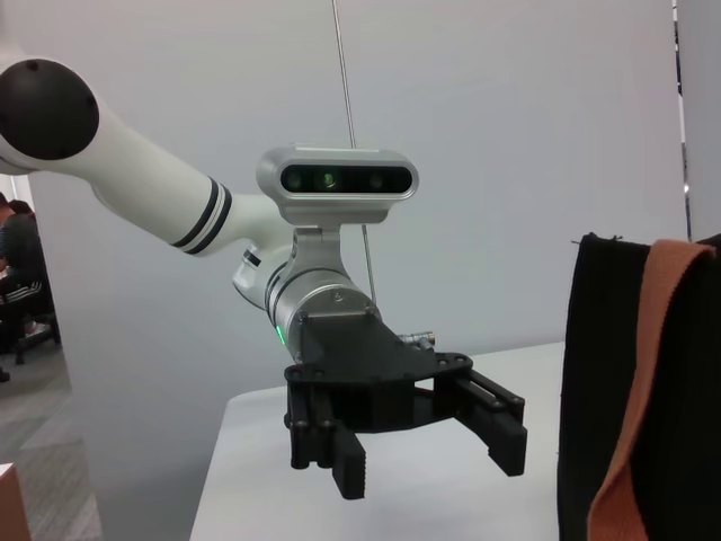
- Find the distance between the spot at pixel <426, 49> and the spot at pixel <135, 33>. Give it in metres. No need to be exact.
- I'd say 0.34 m.
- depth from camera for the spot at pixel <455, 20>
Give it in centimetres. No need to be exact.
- I'd say 83 cm.
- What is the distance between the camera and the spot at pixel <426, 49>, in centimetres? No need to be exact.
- 83 cm from the camera.
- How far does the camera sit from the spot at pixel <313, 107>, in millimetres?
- It's about 830 mm away.
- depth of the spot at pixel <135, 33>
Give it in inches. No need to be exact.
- Depth: 31 in.
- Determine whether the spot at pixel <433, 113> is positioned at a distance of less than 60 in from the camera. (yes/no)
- Yes.
